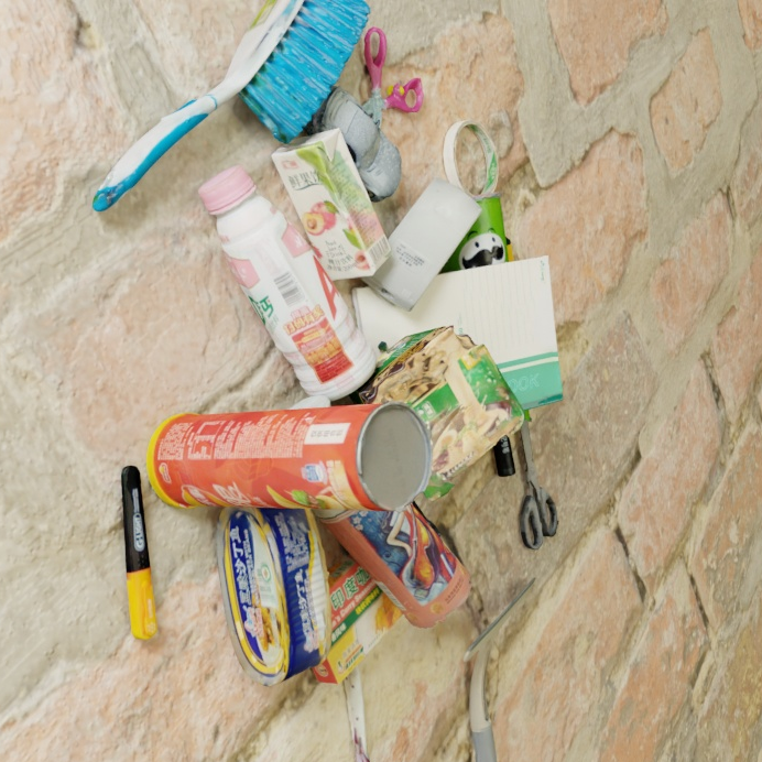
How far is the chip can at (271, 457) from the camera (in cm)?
68.8
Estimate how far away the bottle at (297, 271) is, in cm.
80.6
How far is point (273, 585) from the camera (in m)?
0.75
